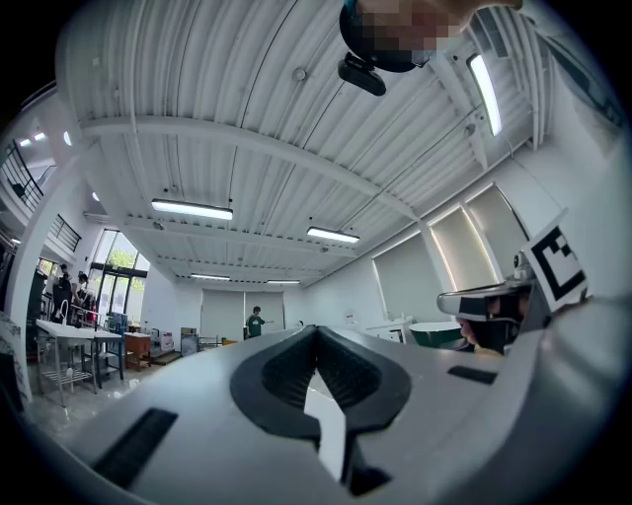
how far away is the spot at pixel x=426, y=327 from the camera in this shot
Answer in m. 2.16 metres
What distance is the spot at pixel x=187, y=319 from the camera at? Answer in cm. 406 centimetres
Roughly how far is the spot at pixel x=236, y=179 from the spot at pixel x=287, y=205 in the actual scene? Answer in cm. 91 centimetres
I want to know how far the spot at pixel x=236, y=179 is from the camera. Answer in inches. 70 inches
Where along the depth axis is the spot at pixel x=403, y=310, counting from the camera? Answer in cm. 314 centimetres
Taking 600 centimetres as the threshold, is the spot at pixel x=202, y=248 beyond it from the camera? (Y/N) N
